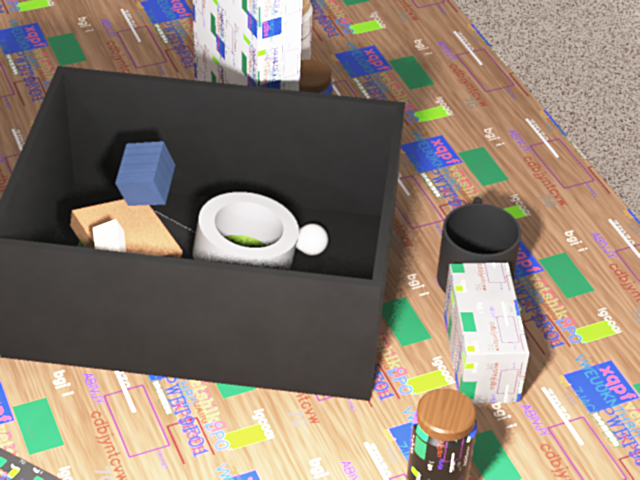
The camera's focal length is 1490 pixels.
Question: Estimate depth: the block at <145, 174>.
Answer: 5.3 ft

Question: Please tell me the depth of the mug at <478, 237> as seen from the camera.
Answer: 5.7 ft

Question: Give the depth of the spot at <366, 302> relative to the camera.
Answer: 4.9 ft

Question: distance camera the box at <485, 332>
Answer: 5.1 ft

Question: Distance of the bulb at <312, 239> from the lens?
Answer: 5.6 ft

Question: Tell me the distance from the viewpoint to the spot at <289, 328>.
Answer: 5.0 ft

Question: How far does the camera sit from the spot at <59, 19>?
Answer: 6.8 ft

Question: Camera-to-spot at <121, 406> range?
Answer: 5.1 ft

